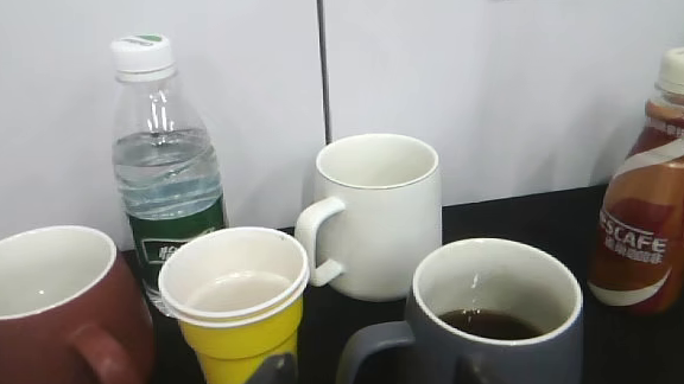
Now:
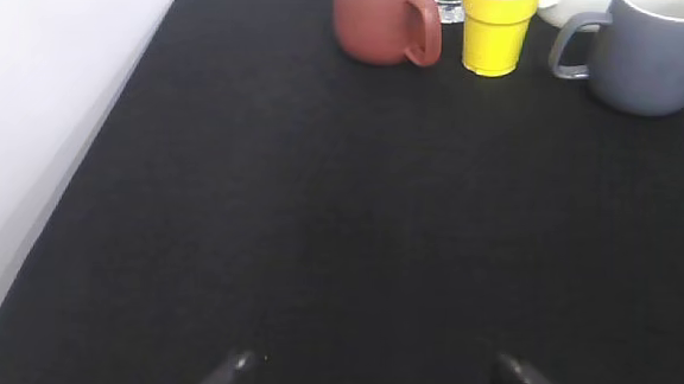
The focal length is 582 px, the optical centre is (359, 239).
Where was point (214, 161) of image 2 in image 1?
out of view
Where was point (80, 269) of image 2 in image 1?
out of view
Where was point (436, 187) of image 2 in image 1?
out of view
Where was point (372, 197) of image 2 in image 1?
out of view
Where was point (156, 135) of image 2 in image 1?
out of view
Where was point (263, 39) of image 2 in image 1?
out of view
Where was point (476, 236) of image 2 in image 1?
out of view
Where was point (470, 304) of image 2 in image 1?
out of view
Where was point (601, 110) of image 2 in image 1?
out of view
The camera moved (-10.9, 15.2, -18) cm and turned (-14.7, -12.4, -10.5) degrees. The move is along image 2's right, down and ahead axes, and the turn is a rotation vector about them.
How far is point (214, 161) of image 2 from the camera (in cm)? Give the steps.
Same point in image 1: out of view, so can't triangulate
Depth by eye ≈ 44.2 cm
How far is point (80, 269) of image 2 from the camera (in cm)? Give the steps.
Same point in image 1: out of view, so can't triangulate
Depth by eye ≈ 37.4 cm
